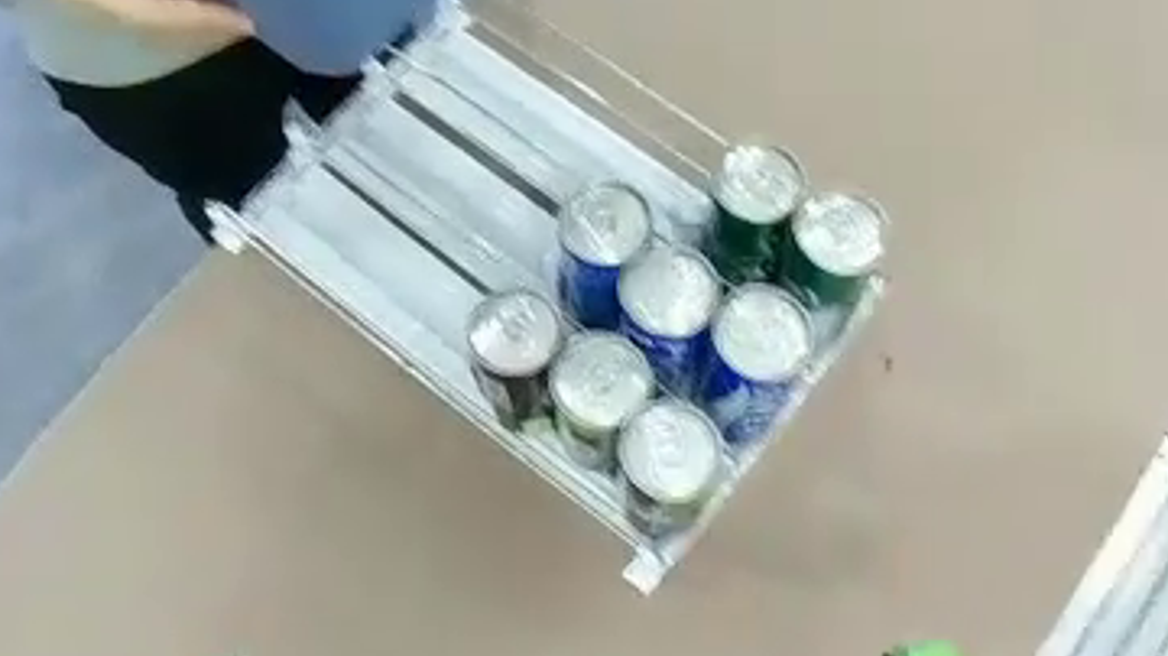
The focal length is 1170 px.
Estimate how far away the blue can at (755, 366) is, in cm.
61.0
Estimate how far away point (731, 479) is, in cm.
69.6
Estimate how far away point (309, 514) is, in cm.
71.1
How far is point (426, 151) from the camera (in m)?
0.798
